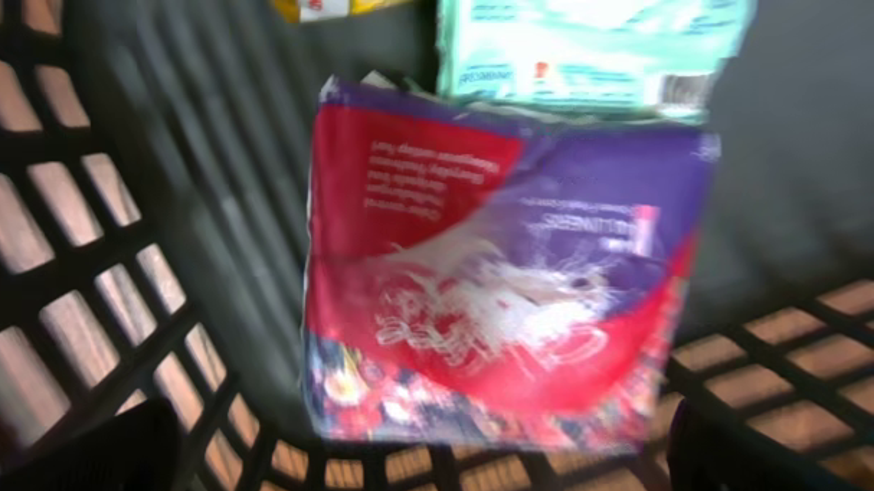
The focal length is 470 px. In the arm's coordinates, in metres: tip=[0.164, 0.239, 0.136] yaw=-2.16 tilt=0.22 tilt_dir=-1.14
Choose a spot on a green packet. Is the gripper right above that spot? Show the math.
Green packet: at (622, 58)
Spot straight below the gripper: (390, 314)
Offset right in the image ≈ 0.081 m
Offset up in the image ≈ 0.083 m
Image right, in the arm's axes = (cos(yaw), sin(yaw)) = (cos(-2.16), sin(-2.16)) = (-0.556, -0.831)
Image up, in the arm's axes = (-sin(yaw), cos(yaw)) = (0.831, -0.556)
Move = offset right * image right + offset up * image up = 0.081 * (-0.556, -0.831) + 0.083 * (0.831, -0.556) = (0.024, -0.113) m
Goal = tip + move = (0.164, 0.239) + (0.024, -0.113) = (0.188, 0.126) m
Length of the move = sqrt(0.024^2 + (-0.113)^2) = 0.116 m
Lined up (within 0.02 m)? 0.116 >= 0.02, so no
